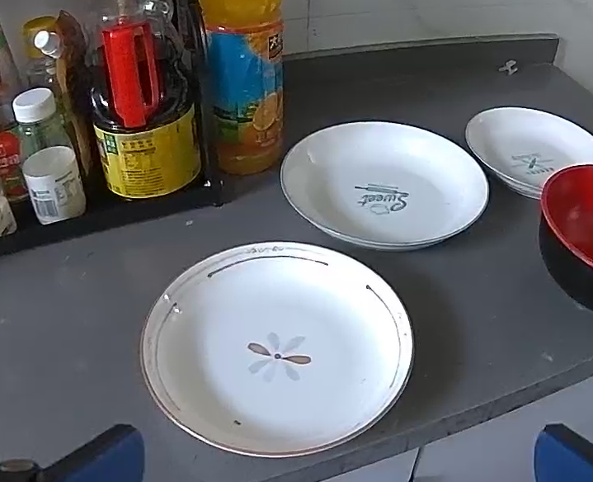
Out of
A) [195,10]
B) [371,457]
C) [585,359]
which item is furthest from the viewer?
[195,10]

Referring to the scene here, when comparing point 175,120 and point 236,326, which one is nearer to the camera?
point 236,326

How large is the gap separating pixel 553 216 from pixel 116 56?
41.2cm

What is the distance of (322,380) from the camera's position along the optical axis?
0.45 meters

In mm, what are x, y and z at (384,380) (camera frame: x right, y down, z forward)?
(64, 102, 435)

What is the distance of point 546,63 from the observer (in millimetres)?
903

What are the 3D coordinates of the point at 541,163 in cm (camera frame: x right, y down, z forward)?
(28.6, -9.4, 67.2)

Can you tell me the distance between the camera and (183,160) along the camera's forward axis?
1.912ft

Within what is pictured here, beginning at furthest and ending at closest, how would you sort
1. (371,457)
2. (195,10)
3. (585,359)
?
(195,10) > (585,359) > (371,457)

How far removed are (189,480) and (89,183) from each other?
0.34 metres

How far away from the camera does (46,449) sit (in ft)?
1.34

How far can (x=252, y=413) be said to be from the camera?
0.43m

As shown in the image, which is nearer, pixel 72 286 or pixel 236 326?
pixel 236 326

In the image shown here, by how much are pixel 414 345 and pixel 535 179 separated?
288mm

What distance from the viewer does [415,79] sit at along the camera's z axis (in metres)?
0.84

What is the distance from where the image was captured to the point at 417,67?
836mm

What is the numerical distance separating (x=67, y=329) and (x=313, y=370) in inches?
8.54

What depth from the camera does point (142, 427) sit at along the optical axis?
1.393 feet

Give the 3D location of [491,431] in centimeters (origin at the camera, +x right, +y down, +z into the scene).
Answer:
(17.1, 16.6, 49.7)

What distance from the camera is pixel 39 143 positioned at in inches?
21.42

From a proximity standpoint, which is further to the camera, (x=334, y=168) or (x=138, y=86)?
(x=334, y=168)

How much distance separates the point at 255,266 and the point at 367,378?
0.14 m

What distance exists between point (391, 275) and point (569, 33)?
2.083 ft
